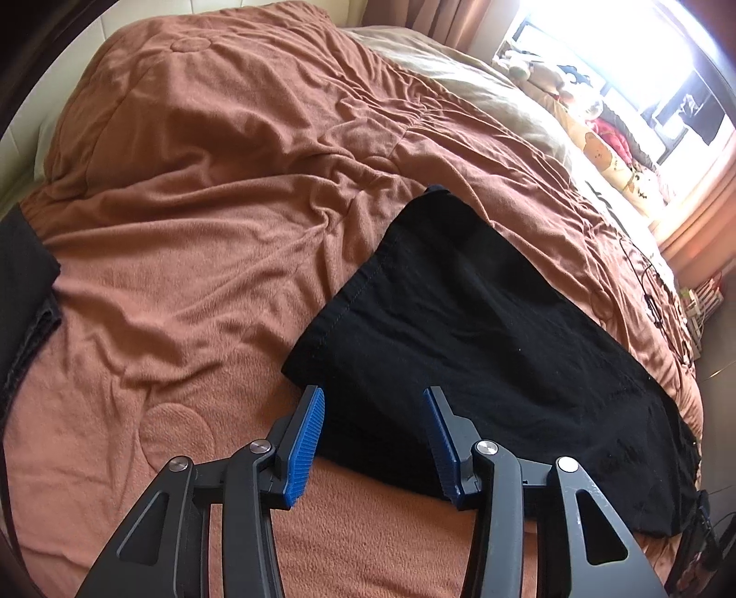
1. distance from the brown blanket located at x=207, y=207 to the surface at x=333, y=105?
9.5 in or so.
2. So how far is the surface at x=184, y=291 from the surface at x=356, y=373?
About 5.7 in, straight-line.
3. I need the actual distance from the surface at x=139, y=410 to the surface at x=468, y=251, not the on-screen one.
About 12.1 in.
4. What distance separates the surface at x=242, y=440 from the surface at x=169, y=418?
Estimated: 2.0 in.
5. I want to know how far the surface at x=468, y=251 is from the camera.
The surface at x=468, y=251 sits about 10.3 in away.
